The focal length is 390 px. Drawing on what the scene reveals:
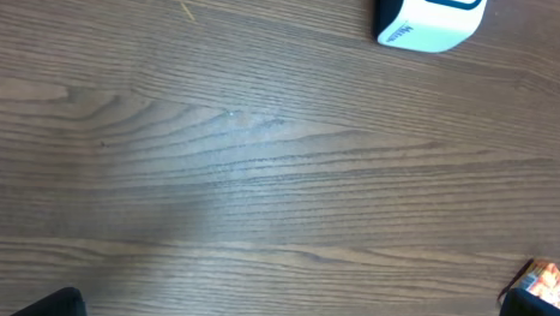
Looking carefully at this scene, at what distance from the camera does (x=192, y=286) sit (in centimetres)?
34.5

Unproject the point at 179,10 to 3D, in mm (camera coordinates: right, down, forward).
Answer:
(-89, -130, 349)

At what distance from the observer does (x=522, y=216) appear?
462 millimetres

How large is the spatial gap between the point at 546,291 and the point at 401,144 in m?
0.24

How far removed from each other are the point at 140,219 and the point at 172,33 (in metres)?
0.16

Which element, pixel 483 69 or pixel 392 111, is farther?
pixel 483 69

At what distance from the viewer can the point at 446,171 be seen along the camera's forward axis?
43.0 centimetres

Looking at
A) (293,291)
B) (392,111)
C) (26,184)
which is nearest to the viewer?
(26,184)

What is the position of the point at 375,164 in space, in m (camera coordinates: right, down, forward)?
(0.100, 0.006, 0.404)

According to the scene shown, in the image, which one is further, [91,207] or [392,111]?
[392,111]

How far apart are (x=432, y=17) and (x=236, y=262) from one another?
28.8 cm

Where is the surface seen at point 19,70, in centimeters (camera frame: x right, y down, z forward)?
(-20.6, -6.9, 31.1)

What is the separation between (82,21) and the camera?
32.6 centimetres

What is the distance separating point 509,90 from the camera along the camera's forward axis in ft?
1.51

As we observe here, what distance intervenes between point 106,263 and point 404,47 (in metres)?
0.35

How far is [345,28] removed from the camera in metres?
0.40

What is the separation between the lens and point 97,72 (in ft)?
1.07

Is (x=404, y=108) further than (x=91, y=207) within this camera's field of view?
Yes

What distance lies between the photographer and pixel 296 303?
1.224ft

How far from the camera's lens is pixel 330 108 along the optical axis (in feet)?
1.28

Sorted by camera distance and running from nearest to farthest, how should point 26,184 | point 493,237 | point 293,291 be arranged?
point 26,184, point 293,291, point 493,237

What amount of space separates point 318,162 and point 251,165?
68mm

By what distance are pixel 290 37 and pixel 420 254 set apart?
0.26m
